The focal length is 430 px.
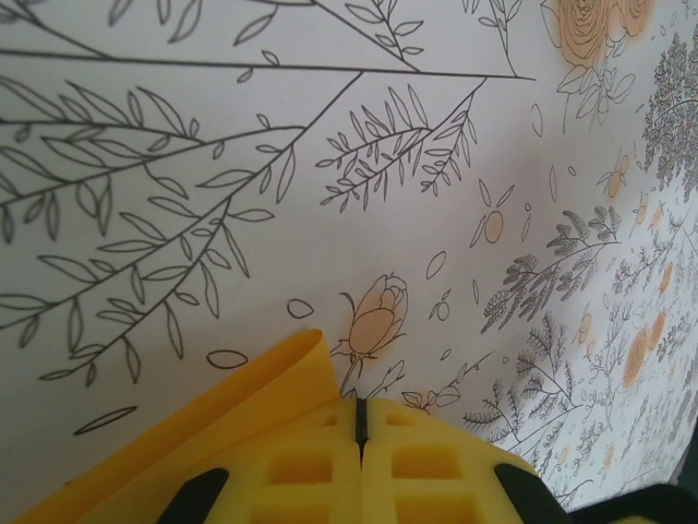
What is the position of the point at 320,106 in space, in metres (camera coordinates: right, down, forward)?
(-0.006, -0.027, 0.073)

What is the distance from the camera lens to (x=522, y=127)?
0.117 m

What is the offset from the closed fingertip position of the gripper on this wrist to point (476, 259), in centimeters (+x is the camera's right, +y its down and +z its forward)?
(3.2, -3.5, 2.1)

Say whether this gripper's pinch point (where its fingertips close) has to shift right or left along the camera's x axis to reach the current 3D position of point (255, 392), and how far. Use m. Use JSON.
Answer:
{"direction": "left", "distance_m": 0.019}

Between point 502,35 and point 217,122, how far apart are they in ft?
0.253

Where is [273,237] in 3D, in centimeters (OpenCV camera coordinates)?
(-1.3, -0.4, 7.2)

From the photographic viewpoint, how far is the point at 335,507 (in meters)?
0.054

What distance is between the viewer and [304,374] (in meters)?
0.082

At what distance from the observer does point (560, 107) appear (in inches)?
5.07

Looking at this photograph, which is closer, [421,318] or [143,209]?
[143,209]

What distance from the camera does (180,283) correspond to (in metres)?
0.063

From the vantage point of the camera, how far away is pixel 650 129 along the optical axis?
18.8 centimetres

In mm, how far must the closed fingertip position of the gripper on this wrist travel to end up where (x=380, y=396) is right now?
9

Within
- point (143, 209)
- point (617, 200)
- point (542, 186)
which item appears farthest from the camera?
point (617, 200)

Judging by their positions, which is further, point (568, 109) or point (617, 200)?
point (617, 200)

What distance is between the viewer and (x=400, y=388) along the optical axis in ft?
0.345

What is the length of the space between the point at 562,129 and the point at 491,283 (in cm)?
5.5

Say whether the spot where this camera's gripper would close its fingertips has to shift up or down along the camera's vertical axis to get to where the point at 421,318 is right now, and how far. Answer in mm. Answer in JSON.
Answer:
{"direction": "up", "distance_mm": 21}

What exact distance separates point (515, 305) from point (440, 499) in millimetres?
92

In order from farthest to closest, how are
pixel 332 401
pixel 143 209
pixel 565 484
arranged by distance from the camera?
pixel 565 484
pixel 332 401
pixel 143 209

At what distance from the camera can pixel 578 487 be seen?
23.7 cm

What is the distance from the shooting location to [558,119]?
130mm

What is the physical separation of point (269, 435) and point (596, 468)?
260 millimetres

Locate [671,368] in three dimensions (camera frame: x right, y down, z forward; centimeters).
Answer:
(26.3, 8.7, 34.8)

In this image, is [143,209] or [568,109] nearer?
[143,209]

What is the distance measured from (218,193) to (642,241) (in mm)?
229
